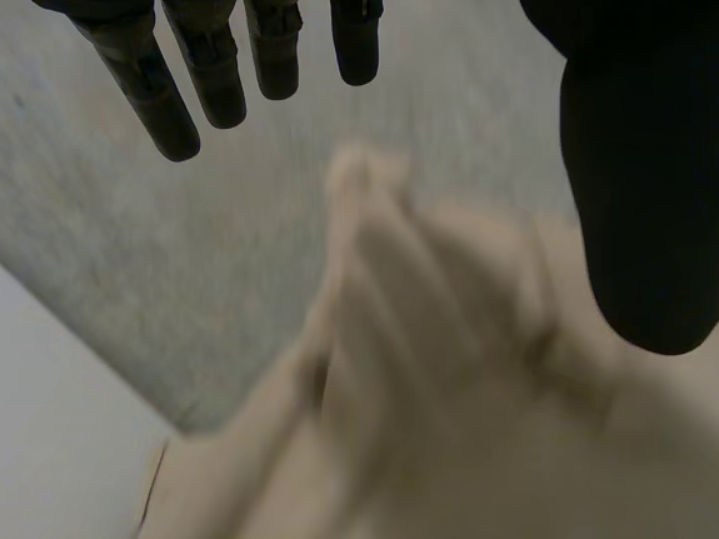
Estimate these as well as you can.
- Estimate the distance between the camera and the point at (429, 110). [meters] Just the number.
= 0.52
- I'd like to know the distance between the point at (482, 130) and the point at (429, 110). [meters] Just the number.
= 0.06
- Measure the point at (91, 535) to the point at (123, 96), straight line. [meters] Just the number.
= 0.38
